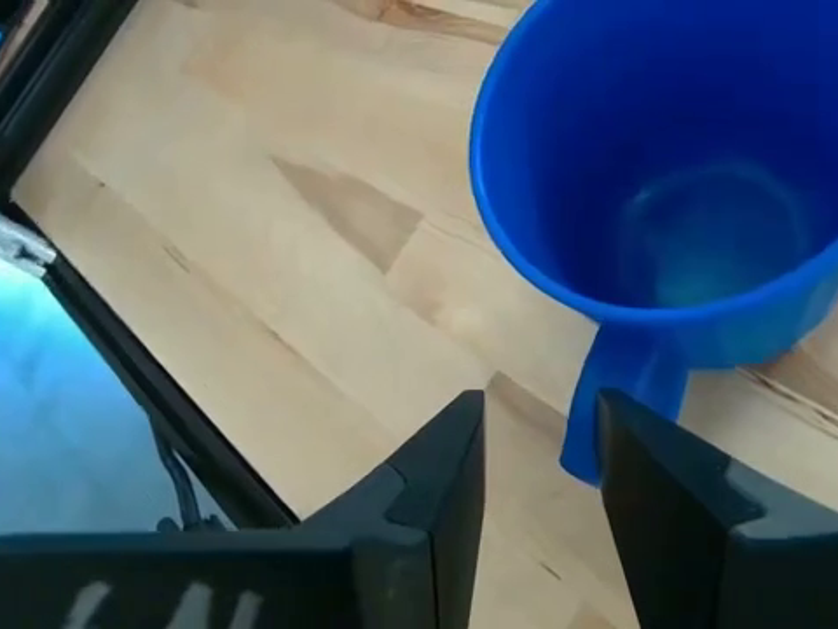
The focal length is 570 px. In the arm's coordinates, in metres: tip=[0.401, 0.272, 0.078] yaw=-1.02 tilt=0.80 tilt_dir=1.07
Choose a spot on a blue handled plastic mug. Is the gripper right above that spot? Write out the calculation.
Blue handled plastic mug: pixel (702, 130)
Going straight down, the gripper lands at: (644, 445)
Offset right in the image: about 0.031 m
Offset up in the image: about 0.090 m
Image right, in the arm's axes = (cos(yaw), sin(yaw)) = (cos(-1.02), sin(-1.02)) = (0.523, -0.852)
Image up, in the arm's axes = (-sin(yaw), cos(yaw)) = (0.852, 0.523)
Move = offset right * image right + offset up * image up = 0.031 * (0.523, -0.852) + 0.090 * (0.852, 0.523) = (0.093, 0.021) m
Target = tip + move = (0.401, 0.272) + (0.093, 0.021) = (0.494, 0.293) m
Distance to move = sqrt(0.093^2 + 0.021^2) = 0.095 m
Lined up (within 0.02 m)? 0.095 >= 0.02, so no
